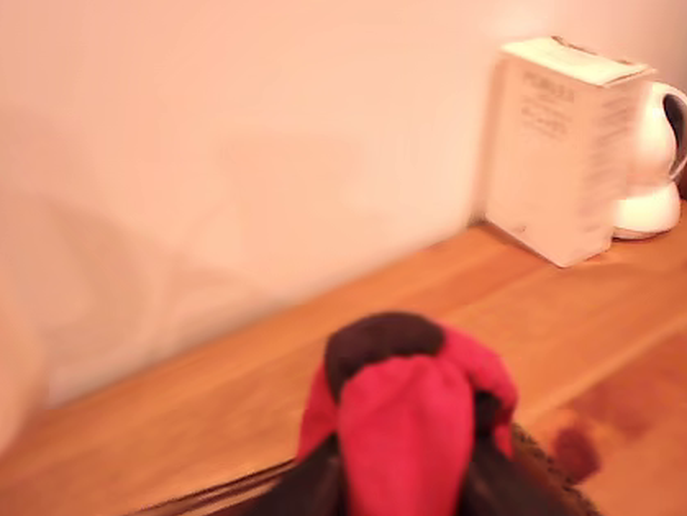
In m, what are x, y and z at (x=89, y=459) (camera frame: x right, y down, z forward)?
(-0.143, 0.114, 0.421)

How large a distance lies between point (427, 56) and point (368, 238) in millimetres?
137

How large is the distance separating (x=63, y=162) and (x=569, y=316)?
1.124ft

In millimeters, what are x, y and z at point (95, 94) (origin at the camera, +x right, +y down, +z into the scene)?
(-123, -82, 378)

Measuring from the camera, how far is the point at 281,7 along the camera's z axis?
1.356 ft

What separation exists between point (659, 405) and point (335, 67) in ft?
0.942

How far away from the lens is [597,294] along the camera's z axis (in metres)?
0.541

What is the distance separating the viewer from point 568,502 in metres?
0.190

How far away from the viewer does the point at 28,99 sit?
0.361 metres

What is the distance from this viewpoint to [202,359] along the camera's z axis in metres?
0.489

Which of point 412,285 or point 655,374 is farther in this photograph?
point 412,285

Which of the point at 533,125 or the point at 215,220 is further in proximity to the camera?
the point at 533,125

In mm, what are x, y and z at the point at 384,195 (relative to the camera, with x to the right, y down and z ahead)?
(30, -45, 537)

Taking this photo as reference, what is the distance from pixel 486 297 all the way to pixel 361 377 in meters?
0.446

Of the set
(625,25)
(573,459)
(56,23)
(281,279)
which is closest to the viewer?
(56,23)

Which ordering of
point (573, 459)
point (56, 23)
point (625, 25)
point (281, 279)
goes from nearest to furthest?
1. point (56, 23)
2. point (573, 459)
3. point (281, 279)
4. point (625, 25)

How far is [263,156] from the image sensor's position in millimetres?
457

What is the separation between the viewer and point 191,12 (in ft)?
1.263

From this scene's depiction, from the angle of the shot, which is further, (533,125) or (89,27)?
(533,125)

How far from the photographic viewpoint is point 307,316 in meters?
0.523

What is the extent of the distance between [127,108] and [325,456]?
318mm

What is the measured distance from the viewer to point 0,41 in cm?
34.1

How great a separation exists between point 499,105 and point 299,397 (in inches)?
10.59
